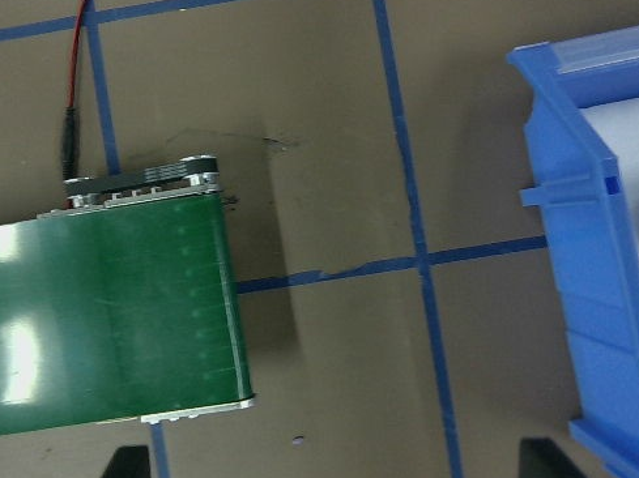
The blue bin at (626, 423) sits 33.6 cm from the gripper's fingertips.
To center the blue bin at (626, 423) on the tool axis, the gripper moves 21.8 cm right and 9.4 cm down.
